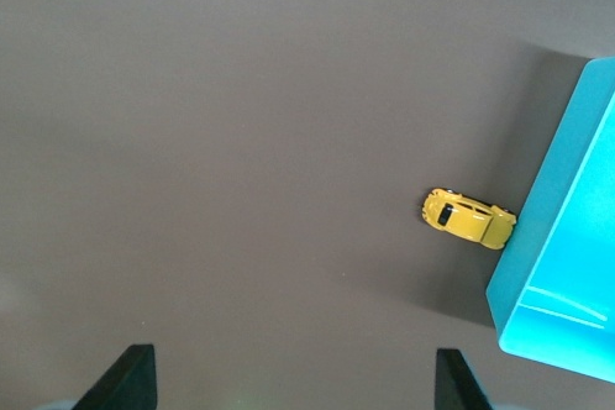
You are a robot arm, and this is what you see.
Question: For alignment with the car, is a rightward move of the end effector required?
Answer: Yes.

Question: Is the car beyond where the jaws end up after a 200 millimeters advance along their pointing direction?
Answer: Yes.

